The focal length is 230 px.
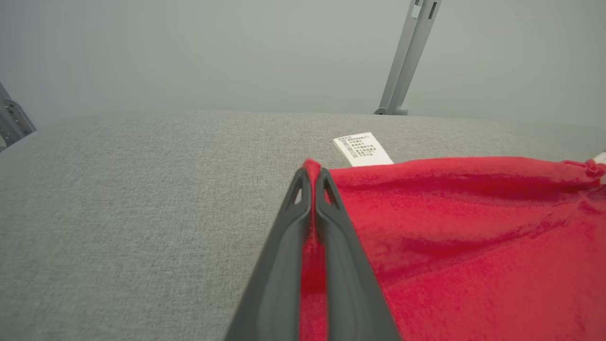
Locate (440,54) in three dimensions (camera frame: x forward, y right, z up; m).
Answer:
(0.582, 0.349, 0.271)

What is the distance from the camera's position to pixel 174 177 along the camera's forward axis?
208 millimetres

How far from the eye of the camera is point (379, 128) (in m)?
0.313

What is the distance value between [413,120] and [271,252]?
344mm

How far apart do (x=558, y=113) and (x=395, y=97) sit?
1.922ft

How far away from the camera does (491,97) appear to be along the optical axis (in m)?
0.667

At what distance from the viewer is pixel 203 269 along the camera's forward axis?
0.481ft

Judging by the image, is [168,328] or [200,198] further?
[200,198]

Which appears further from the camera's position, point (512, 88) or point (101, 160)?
point (512, 88)

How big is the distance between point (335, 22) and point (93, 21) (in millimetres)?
518

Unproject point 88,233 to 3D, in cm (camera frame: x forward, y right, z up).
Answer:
(16.0, -15.8, -5.3)

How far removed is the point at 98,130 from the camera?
26.7 cm

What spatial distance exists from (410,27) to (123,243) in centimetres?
64.8

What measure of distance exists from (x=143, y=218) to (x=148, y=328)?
80 mm

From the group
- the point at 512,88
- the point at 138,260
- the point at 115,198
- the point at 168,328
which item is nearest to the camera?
the point at 168,328

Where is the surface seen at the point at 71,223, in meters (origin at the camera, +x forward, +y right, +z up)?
(0.165, -0.177, -0.048)

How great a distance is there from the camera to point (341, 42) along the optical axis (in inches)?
21.17

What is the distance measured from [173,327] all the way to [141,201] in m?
0.106

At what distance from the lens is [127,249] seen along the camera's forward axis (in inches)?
6.04

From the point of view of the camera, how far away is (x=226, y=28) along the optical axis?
19.52 inches

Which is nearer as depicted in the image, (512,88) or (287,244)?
(287,244)

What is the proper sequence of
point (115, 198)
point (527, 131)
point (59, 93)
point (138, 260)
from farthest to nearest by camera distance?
point (59, 93), point (527, 131), point (115, 198), point (138, 260)

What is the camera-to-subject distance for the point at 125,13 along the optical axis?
1.497ft
